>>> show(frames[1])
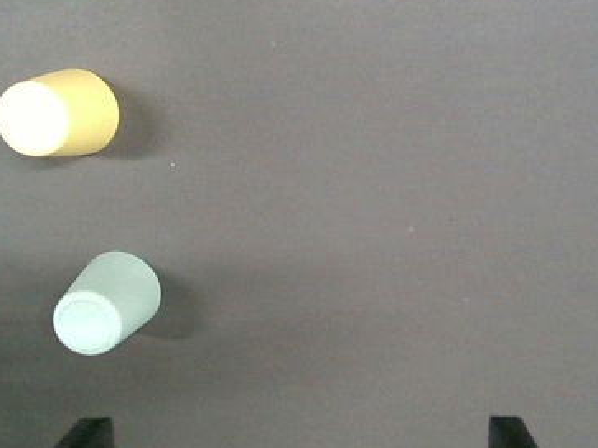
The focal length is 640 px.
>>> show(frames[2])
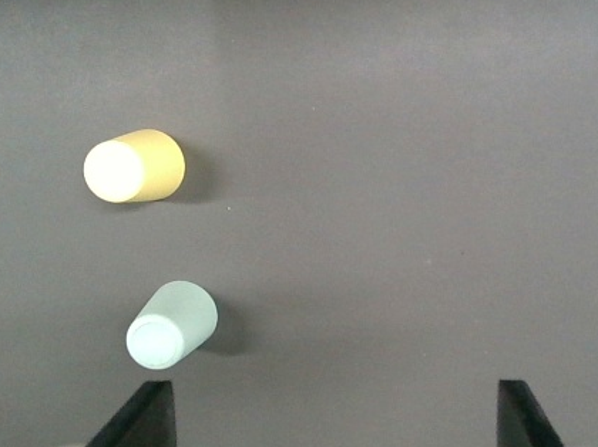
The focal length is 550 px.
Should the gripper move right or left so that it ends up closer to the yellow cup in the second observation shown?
left
